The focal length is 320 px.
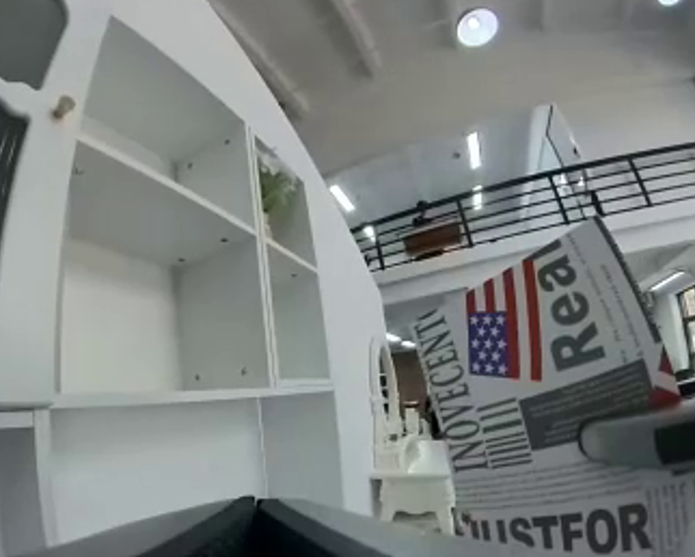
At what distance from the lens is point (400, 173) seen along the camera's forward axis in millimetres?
5645

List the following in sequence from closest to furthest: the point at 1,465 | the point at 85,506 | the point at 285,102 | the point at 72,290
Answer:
the point at 1,465
the point at 85,506
the point at 72,290
the point at 285,102

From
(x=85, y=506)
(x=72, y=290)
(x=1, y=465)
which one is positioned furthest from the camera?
(x=72, y=290)

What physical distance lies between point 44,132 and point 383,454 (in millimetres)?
1982

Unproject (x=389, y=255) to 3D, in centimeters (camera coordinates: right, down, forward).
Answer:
(54.9, -29.8, 445.1)

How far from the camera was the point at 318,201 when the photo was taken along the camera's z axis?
190.9cm

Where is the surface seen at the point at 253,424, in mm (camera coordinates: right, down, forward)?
(-245, 399, 806)

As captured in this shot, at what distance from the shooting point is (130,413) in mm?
476

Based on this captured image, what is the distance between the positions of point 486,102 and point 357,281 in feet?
13.406

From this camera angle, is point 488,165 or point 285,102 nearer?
point 285,102

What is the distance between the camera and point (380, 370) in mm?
2274

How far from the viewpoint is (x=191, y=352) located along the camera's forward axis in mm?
624

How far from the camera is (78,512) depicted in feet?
1.025

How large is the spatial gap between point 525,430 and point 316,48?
510.3 centimetres

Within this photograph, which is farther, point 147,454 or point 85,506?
point 147,454

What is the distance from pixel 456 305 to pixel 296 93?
5.131 meters

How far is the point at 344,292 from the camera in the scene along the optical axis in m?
1.895

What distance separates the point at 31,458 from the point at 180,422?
44.5 centimetres

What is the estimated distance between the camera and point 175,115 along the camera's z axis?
64.6 centimetres

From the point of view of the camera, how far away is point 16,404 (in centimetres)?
16.0

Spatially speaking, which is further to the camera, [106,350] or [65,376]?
[106,350]

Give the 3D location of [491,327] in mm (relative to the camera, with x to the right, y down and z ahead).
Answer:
(108, 33, 247)

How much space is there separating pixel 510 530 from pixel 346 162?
5.194 m
